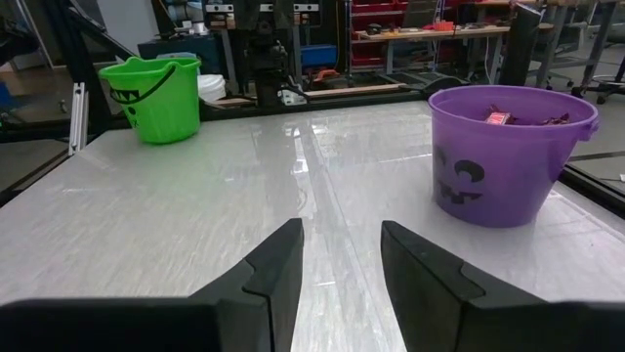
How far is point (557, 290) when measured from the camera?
9.98 inches

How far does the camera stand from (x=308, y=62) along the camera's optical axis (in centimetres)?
362.2

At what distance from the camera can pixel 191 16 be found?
2.395 m

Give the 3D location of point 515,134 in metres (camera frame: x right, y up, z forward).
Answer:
(0.169, 0.036, 0.264)

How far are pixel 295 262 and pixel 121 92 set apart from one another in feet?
1.815

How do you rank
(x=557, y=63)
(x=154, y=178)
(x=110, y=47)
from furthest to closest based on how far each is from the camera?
(x=557, y=63), (x=110, y=47), (x=154, y=178)

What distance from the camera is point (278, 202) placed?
39.0 centimetres

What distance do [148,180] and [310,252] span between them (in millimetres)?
289

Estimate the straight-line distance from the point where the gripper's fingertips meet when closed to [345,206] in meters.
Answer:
0.269

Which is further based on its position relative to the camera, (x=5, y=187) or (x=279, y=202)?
(x=5, y=187)

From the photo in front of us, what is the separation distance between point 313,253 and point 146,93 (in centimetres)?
39.5

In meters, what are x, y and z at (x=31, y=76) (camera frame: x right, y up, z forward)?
(-3.765, 1.343, 4.190)

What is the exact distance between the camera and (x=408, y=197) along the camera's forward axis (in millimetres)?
386

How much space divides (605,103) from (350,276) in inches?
158.64

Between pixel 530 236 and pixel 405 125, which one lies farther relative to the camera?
pixel 405 125

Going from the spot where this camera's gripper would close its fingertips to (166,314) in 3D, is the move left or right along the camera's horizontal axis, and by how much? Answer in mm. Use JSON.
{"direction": "left", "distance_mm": 27}

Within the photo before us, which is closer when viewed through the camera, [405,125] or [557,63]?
[405,125]

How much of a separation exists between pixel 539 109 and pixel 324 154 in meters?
0.285

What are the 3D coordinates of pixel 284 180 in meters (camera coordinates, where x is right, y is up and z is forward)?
(-0.041, -0.004, 0.439)

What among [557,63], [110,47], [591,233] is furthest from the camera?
[557,63]

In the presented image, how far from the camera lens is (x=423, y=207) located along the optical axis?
1.200ft

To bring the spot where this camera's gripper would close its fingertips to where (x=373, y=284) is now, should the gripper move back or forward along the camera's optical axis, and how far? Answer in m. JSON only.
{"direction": "forward", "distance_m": 0.162}

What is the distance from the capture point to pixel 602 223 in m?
0.324

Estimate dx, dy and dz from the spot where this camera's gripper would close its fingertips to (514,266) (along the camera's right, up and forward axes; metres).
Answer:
(0.167, -0.060, 0.170)

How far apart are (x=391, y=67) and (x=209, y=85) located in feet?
6.535

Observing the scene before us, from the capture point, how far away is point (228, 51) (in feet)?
7.818

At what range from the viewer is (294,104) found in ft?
2.325
